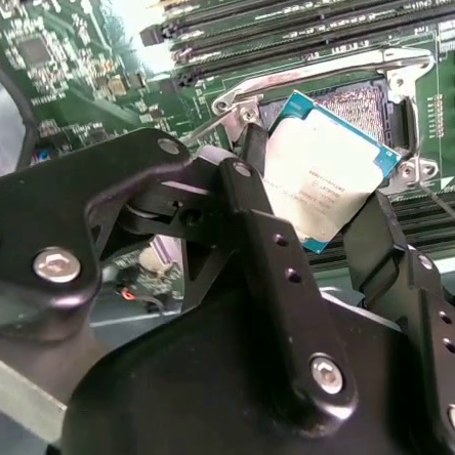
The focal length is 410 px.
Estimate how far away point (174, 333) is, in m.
0.065
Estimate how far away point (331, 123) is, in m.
0.137
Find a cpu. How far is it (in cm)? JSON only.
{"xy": [332, 173], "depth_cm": 14.4}
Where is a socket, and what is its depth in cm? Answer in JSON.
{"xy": [363, 106], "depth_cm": 19.0}
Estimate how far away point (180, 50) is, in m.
0.174
